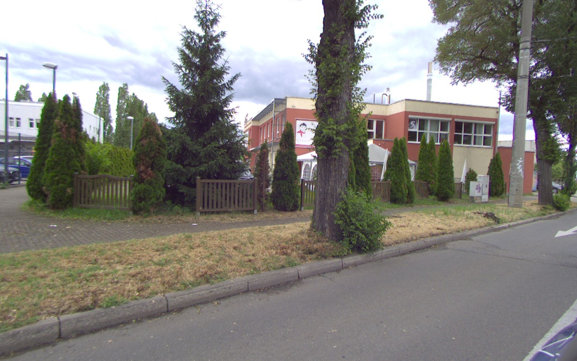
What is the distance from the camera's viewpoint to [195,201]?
10.4 meters

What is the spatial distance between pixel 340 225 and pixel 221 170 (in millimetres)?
6066

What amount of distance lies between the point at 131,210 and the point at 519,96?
56.4 feet

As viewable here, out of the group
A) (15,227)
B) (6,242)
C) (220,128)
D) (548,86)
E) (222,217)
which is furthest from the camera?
(548,86)

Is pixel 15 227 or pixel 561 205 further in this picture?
pixel 561 205

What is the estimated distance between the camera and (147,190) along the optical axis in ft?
30.0

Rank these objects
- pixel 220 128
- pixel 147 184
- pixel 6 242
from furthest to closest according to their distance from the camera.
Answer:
pixel 220 128 → pixel 147 184 → pixel 6 242

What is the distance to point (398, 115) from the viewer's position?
27.8 metres

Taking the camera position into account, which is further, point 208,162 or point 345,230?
point 208,162

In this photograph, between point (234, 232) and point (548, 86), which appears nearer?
point (234, 232)

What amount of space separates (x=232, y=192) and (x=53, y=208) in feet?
17.3

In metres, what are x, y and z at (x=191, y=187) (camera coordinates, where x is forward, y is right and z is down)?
(11.08, -3.16, 0.21)

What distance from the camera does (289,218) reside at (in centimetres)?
1064

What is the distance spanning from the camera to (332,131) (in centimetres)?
619

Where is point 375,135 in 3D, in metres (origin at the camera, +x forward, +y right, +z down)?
(29.06, 7.18, -3.59)

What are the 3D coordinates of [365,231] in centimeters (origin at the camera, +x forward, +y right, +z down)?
(655, 144, 92)

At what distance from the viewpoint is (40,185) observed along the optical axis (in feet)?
33.0

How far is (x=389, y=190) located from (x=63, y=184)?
42.2 ft

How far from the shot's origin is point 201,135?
39.2 ft

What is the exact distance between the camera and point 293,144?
11968mm

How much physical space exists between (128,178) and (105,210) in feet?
3.42

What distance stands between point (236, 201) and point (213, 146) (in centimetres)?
211

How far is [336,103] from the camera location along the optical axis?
6489 mm
